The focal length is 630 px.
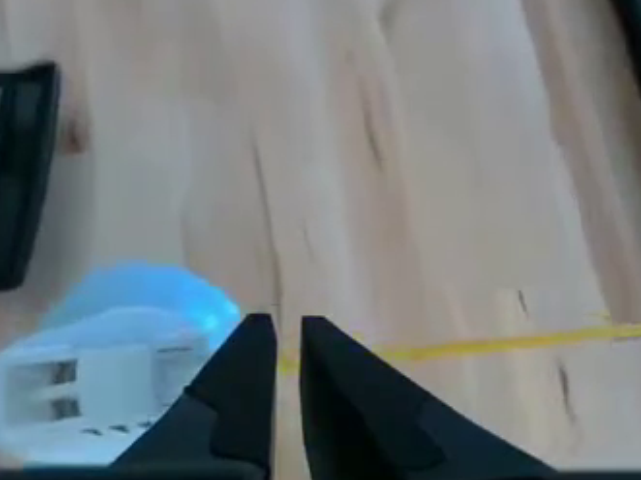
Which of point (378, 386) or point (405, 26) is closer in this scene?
point (378, 386)

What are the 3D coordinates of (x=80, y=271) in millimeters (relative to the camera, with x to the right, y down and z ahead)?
(-125, 17, 315)

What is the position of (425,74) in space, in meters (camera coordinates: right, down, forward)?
(0.059, -0.095, 0.371)

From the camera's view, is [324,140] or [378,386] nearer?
[378,386]

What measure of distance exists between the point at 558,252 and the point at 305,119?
6.09 inches

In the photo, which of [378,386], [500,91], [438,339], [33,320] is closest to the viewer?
[378,386]

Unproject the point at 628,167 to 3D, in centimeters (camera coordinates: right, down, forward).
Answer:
(17.0, -4.1, 37.2)

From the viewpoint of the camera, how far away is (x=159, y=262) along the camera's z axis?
0.322m

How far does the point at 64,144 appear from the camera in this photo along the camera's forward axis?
1.084 ft

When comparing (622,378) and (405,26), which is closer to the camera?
(622,378)

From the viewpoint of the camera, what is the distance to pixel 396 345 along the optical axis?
1.083 feet

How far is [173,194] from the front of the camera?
0.332m

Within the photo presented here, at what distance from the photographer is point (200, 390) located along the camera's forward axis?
0.248 feet

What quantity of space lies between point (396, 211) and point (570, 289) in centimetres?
10.0

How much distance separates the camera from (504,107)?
37.2 cm

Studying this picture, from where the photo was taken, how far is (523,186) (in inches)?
14.23

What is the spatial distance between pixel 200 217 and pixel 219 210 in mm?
11

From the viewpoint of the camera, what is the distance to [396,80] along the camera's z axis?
36.7 cm

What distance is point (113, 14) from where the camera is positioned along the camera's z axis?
35.3 centimetres

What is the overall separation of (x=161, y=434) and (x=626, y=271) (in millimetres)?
343

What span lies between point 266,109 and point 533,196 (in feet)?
0.507

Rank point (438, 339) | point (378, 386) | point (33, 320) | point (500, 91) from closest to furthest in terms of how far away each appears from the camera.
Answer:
point (378, 386) < point (33, 320) < point (438, 339) < point (500, 91)

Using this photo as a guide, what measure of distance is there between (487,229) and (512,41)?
0.117m
